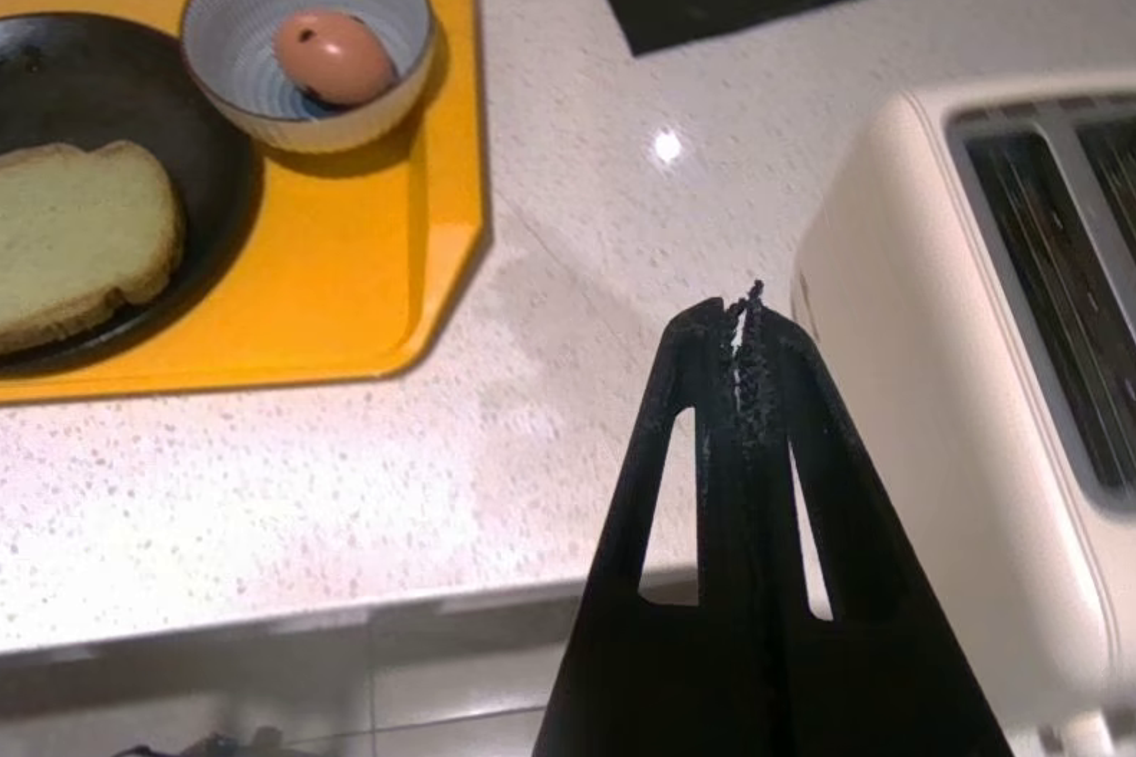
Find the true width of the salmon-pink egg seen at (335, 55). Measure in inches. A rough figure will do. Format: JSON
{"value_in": 2}
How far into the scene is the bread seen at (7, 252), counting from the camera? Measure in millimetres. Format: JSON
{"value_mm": 409}
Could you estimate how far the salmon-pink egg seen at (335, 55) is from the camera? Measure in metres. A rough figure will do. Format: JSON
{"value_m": 0.44}
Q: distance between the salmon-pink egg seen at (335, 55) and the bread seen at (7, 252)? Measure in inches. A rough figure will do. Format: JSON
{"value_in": 7}
